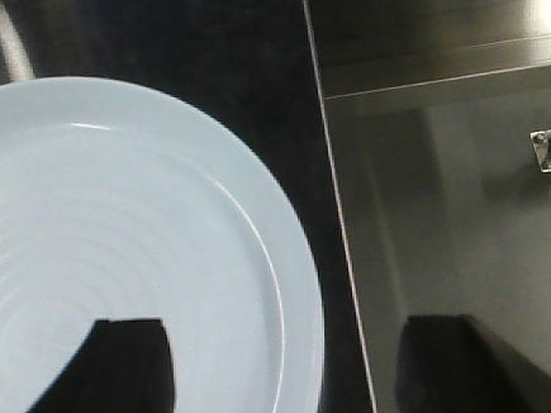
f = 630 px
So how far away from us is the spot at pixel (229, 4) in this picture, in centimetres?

approx. 26.3 centimetres

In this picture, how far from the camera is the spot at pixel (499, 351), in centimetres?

approx. 9.7 centimetres

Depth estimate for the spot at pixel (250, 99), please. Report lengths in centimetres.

approx. 24.4 centimetres

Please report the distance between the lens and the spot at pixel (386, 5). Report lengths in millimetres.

approx. 759 millimetres

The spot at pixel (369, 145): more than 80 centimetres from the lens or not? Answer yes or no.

yes

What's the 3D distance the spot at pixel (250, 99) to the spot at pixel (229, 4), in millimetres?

approx. 48 millimetres

